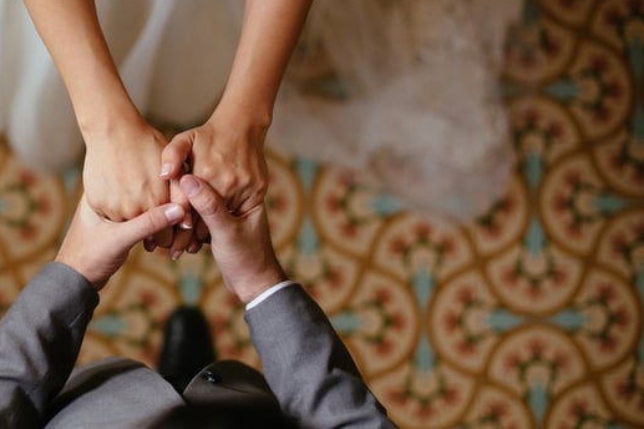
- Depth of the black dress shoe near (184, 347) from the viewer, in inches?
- The depth is 102.6 inches.
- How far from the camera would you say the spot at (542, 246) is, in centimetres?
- Maybe 278.0 centimetres.
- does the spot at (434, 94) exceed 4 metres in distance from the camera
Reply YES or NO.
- NO
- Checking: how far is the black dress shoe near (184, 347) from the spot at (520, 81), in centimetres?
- Straight line: 84.2 centimetres.
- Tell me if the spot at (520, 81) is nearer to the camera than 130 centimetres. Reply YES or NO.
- NO
